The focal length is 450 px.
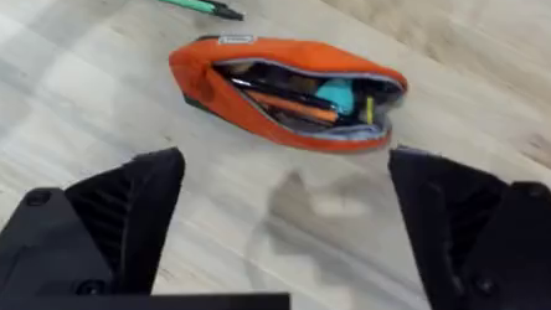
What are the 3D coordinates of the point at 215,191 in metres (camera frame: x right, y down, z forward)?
(-0.064, 0.039, 0.491)

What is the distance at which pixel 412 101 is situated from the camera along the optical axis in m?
0.474

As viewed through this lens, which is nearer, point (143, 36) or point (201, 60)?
point (201, 60)

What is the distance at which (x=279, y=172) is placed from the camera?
486mm

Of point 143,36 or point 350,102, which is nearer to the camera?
point 350,102

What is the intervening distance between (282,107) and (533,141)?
261 millimetres

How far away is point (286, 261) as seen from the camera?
1.586 ft

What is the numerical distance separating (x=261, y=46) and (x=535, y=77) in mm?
290

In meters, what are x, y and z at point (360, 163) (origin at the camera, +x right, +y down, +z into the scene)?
(0.090, 0.008, 0.479)

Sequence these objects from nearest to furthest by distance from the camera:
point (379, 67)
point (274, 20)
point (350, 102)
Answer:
point (379, 67)
point (350, 102)
point (274, 20)

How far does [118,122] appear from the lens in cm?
50.2

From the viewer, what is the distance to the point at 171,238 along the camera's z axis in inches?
19.47

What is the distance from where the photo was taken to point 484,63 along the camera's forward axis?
468 mm

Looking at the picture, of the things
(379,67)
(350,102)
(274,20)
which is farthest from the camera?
(274,20)

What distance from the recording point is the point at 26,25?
513 mm

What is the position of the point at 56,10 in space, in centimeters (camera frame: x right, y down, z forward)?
(-24.8, -16.4, 51.0)

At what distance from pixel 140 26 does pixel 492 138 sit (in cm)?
39.7

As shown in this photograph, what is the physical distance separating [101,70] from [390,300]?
0.398 meters

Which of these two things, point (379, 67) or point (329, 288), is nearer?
point (379, 67)

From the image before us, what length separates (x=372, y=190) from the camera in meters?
0.477

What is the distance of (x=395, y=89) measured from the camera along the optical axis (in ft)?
1.396

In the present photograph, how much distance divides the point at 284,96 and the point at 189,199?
0.152 meters

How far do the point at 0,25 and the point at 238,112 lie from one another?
30.9cm
